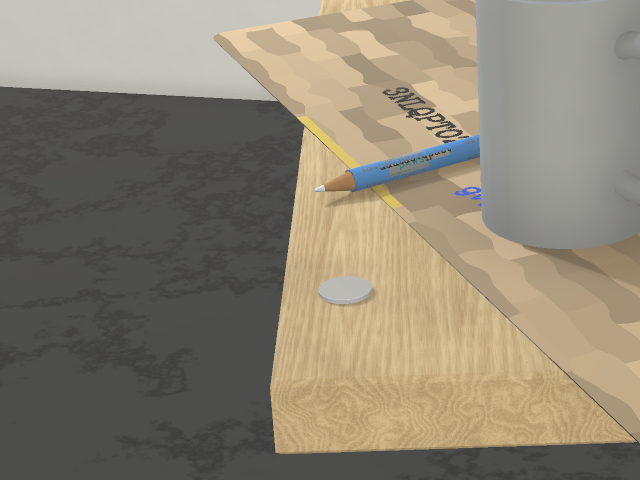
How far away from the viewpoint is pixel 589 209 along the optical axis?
2.291 ft

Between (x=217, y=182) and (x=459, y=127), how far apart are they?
2.424m

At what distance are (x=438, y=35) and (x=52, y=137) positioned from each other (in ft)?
8.568

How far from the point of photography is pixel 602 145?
2.260 ft

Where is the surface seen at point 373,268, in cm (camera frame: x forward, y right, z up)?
(70.2, 2.0, -1.1)

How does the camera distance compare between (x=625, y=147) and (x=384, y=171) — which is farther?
(x=384, y=171)

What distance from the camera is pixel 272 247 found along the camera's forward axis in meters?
2.974

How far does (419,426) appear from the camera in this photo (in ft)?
2.063

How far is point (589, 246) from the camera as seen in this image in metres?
0.705

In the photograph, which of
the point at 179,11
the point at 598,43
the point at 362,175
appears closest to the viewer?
the point at 598,43

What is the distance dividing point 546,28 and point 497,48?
0.024 meters

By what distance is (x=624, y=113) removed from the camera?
68.8 centimetres

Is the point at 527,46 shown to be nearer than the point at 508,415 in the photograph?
No

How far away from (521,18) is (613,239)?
9.6cm

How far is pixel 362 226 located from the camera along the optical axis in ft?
2.421

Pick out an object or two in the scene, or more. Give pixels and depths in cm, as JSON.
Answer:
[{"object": "coin", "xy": [345, 290], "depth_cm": 68.1}]

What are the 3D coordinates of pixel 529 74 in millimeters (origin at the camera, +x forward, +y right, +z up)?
(680, 78, 61)

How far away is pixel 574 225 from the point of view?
27.59 inches
